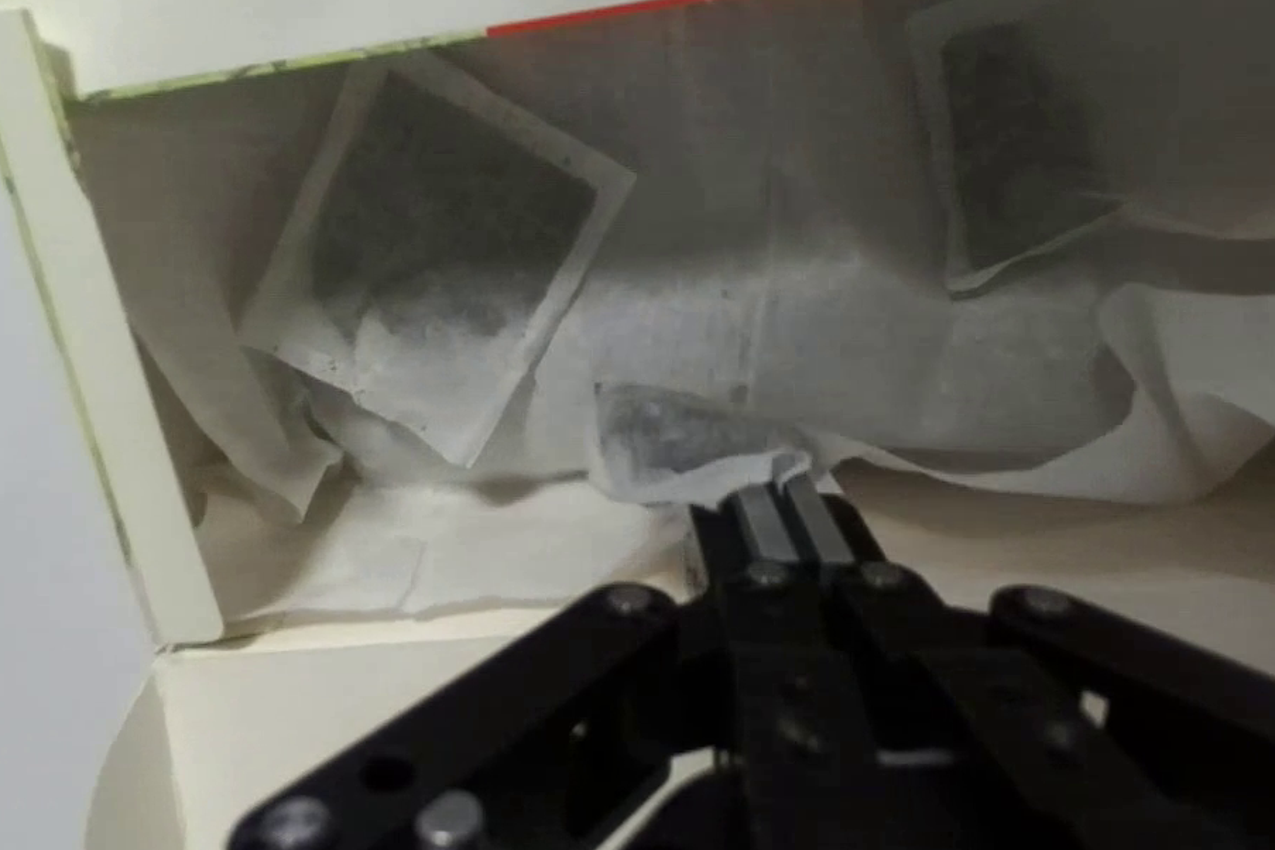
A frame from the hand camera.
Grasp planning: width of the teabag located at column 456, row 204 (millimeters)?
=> approx. 62 mm
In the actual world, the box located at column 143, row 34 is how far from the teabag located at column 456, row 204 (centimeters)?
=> approx. 7.1 cm
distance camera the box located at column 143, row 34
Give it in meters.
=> approx. 0.164 m
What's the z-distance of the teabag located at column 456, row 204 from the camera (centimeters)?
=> approx. 21.9 cm
